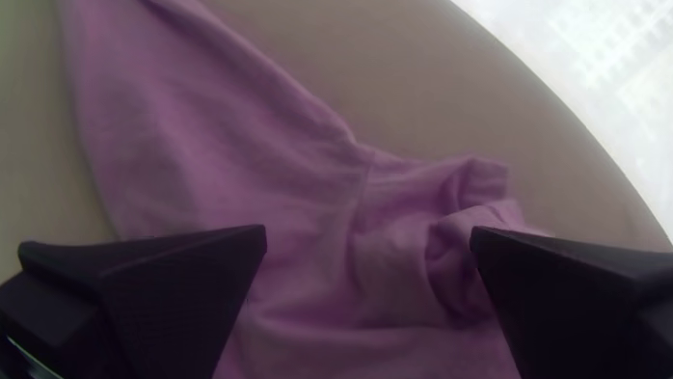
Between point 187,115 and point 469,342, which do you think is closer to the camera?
point 469,342

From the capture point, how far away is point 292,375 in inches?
5.87

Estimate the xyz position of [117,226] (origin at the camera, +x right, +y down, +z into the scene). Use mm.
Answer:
(-129, 25, 163)

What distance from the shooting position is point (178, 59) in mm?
196

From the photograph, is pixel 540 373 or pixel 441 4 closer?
pixel 540 373

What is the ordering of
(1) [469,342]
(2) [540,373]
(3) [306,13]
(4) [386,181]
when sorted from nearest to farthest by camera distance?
1. (2) [540,373]
2. (1) [469,342]
3. (4) [386,181]
4. (3) [306,13]

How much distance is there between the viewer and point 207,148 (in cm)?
18.0

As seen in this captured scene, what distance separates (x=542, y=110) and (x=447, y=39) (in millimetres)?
97

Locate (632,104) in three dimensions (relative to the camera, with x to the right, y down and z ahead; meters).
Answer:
(0.330, -0.085, 0.251)

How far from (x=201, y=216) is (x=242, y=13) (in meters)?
0.15

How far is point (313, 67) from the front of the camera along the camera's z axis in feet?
0.68

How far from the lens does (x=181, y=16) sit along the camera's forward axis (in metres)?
0.20

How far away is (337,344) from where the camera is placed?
0.14 meters

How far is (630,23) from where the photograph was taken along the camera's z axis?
21.0cm

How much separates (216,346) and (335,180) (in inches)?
4.57

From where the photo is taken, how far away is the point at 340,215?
6.84 inches

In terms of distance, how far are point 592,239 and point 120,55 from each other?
14.98 inches

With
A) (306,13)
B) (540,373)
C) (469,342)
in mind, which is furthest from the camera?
(306,13)

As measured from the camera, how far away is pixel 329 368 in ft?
0.47

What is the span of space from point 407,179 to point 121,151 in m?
0.17

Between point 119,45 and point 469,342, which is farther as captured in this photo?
point 119,45

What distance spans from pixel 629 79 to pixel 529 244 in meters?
0.35

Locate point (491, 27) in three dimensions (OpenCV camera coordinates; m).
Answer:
(0.136, -0.142, 0.246)
